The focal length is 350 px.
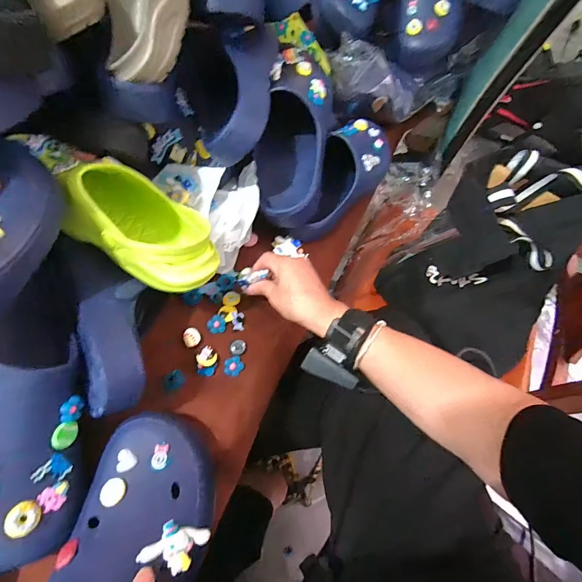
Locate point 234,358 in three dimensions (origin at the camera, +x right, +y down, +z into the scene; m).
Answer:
(-0.074, 0.088, 0.454)

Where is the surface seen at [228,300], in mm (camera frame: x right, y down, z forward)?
(-90, 14, 502)

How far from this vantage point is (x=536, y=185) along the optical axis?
25.99 inches

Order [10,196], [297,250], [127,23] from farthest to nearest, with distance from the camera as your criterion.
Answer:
[297,250]
[127,23]
[10,196]

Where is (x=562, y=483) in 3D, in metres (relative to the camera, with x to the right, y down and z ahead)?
(0.204, 0.144, 0.262)

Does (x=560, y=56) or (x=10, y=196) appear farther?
(x=560, y=56)

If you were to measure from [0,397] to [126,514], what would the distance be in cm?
15.0

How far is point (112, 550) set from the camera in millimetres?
290

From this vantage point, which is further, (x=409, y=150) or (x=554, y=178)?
(x=409, y=150)

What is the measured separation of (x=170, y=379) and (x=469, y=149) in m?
1.72

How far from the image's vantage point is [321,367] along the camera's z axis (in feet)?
1.37

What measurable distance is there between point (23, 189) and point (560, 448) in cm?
49.4

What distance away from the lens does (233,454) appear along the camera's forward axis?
17.18 inches

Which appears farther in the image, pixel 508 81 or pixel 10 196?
pixel 508 81

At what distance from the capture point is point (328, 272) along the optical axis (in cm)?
59.3

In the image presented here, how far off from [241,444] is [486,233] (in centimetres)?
47.9

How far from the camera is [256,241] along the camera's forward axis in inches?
22.31

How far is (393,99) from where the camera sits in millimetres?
676

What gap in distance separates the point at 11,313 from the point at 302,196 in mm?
366

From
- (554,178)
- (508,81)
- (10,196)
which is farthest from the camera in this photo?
(508,81)

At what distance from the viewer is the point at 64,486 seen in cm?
32.5

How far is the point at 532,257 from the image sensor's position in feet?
1.83

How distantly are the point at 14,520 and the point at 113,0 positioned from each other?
538 mm
